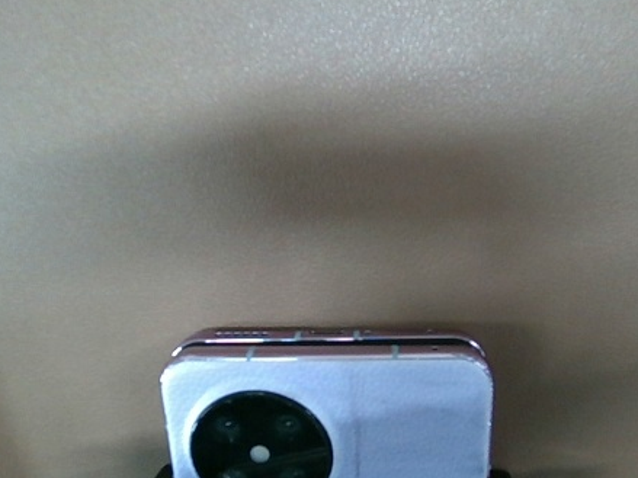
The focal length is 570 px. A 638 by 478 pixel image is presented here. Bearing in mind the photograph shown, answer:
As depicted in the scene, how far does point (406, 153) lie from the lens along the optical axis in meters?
0.121

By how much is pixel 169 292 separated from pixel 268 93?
2.06 inches

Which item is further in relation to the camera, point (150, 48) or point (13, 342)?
point (13, 342)

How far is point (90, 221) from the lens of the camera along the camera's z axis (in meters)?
0.136

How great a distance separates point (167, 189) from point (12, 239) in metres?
0.041

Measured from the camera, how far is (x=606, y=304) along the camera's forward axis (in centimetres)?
12.3

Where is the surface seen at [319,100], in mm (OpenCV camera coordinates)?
(0, -29, 122)

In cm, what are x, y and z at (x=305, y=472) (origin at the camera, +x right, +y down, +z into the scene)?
(-0.3, 5.3, 12.4)

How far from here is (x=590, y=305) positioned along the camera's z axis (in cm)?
12.3

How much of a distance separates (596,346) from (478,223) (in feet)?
0.136

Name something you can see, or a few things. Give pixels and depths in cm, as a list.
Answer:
- lilac phone (339, 413): 12.0 cm

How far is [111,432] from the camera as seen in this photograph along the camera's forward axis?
0.150 metres

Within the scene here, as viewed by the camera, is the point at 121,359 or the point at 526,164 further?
the point at 121,359

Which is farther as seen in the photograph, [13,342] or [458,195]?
[13,342]

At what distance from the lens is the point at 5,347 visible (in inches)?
5.84

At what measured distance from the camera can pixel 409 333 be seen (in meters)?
0.128

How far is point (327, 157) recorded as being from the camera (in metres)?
0.124

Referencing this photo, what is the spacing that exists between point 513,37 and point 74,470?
0.505 ft
